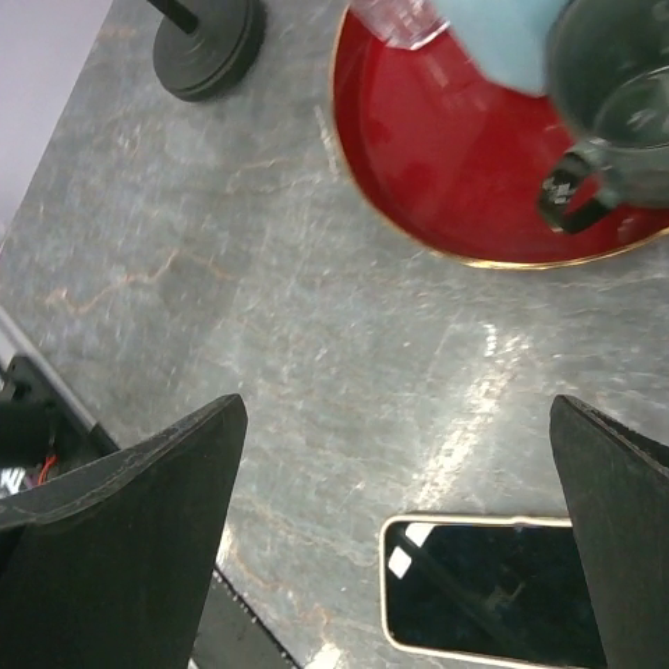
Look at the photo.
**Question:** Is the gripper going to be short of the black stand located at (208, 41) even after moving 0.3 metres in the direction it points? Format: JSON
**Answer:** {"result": true}

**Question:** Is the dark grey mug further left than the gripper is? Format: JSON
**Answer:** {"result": false}

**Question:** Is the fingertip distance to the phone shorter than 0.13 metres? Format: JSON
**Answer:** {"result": false}

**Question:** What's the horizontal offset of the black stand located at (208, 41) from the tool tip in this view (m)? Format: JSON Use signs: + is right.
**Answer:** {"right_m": -0.161}

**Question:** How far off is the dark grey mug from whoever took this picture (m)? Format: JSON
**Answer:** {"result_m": 0.283}

